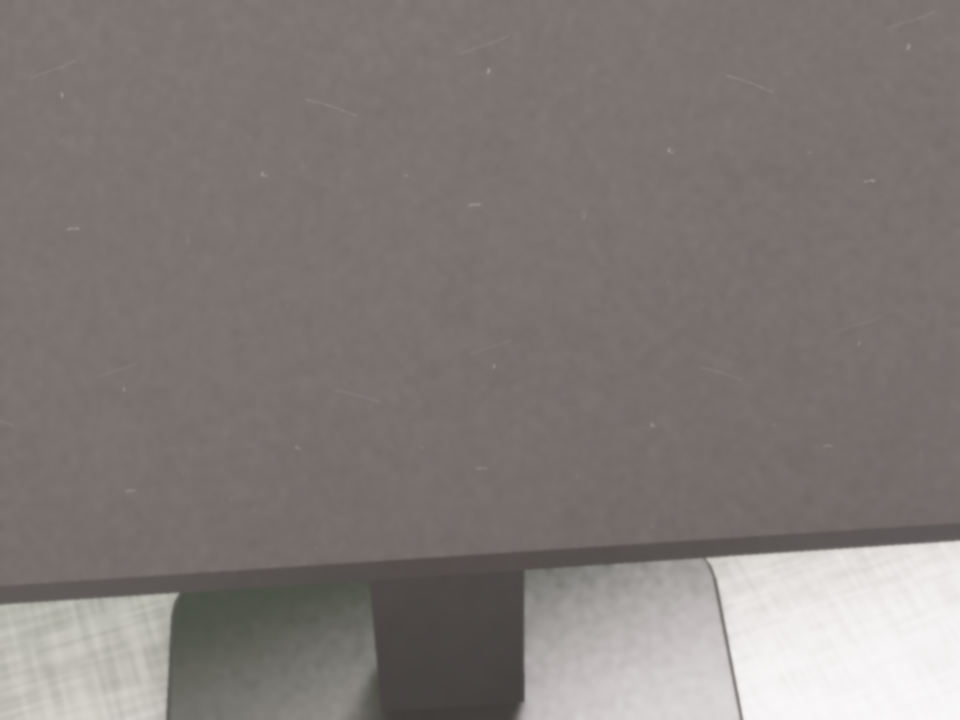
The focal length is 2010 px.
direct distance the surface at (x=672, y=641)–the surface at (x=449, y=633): 102 millimetres
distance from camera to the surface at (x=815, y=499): 678 millimetres
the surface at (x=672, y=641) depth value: 787 millimetres
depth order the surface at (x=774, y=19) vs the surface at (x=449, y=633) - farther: The surface at (x=449, y=633)
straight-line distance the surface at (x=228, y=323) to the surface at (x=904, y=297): 205 millimetres
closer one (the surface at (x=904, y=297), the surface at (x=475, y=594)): The surface at (x=904, y=297)
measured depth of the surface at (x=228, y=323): 600 millimetres
